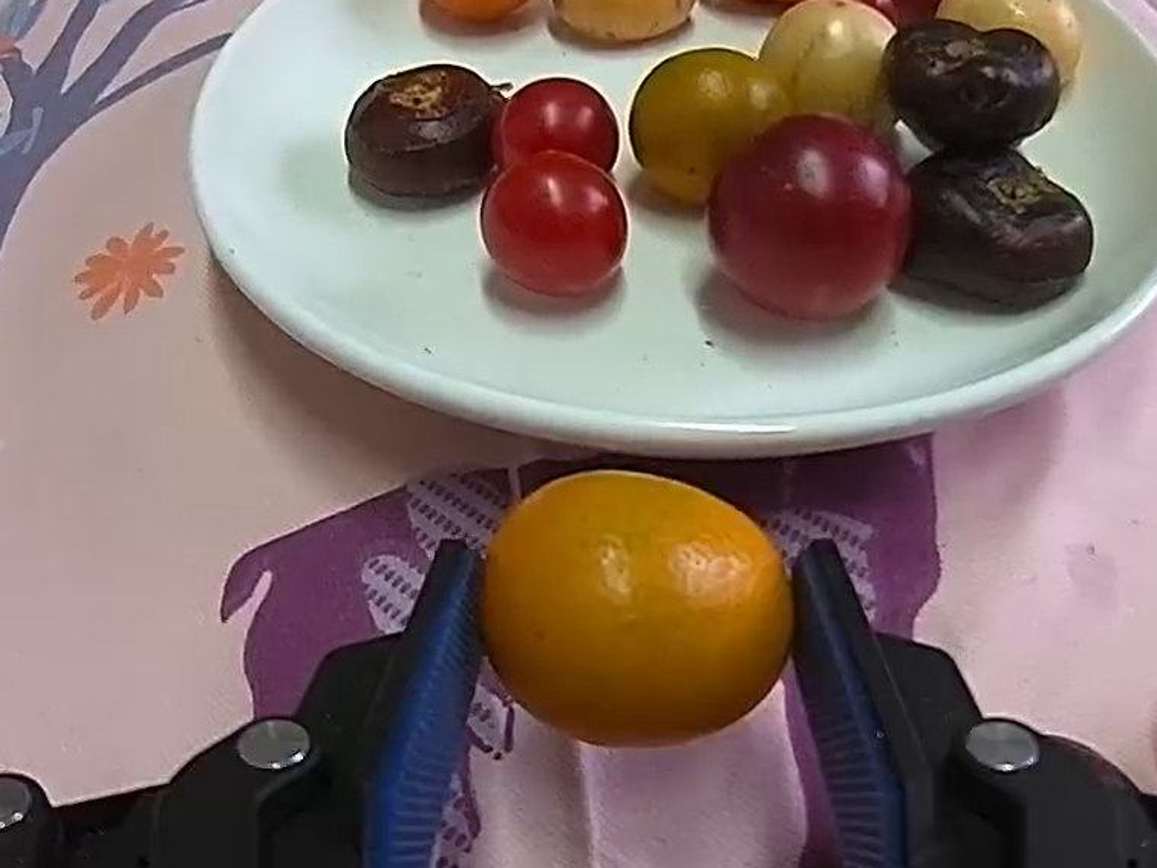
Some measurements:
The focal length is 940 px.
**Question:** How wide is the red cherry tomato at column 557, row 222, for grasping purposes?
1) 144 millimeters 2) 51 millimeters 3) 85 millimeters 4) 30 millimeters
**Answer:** 4) 30 millimeters

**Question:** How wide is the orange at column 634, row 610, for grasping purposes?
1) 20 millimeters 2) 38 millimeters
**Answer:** 2) 38 millimeters

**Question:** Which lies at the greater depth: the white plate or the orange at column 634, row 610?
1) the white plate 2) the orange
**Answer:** 1) the white plate

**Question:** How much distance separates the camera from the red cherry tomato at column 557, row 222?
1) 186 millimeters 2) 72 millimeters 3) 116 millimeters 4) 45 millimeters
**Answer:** 1) 186 millimeters

